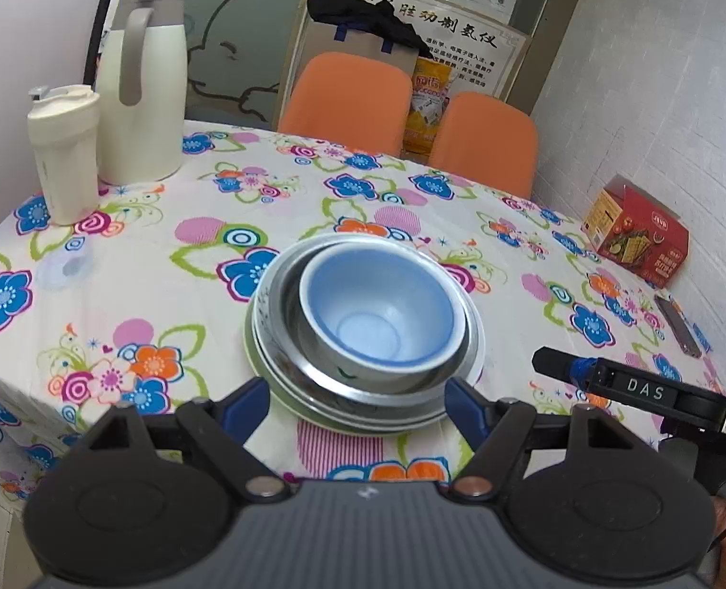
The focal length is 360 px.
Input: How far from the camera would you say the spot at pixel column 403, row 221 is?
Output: Approx. 47.0 centimeters.
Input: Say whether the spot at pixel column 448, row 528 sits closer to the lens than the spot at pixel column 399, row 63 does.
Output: Yes.
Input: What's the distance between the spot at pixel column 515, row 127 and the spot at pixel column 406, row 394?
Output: Approx. 112.6 centimeters.
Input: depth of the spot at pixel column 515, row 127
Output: Approx. 101.3 centimeters.
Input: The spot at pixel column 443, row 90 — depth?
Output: Approx. 128.2 centimeters.
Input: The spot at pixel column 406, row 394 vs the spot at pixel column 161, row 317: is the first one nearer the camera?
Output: Yes.
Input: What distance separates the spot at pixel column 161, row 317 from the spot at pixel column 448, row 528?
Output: Approx. 27.7 centimeters.
